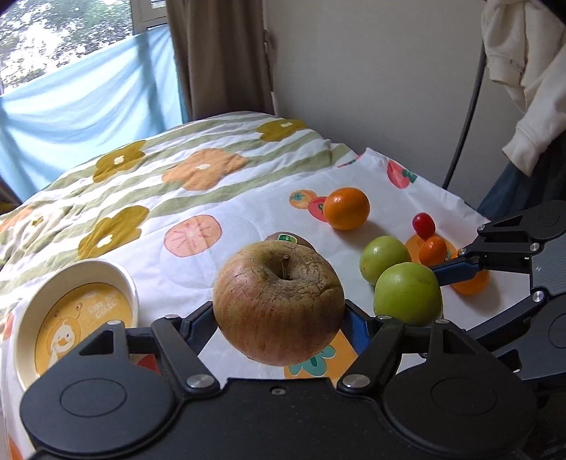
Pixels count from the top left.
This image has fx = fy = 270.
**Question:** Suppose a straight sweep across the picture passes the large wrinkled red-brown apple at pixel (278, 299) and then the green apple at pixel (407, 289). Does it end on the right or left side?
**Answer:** right

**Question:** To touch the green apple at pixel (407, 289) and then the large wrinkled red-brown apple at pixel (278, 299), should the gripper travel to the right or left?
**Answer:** left

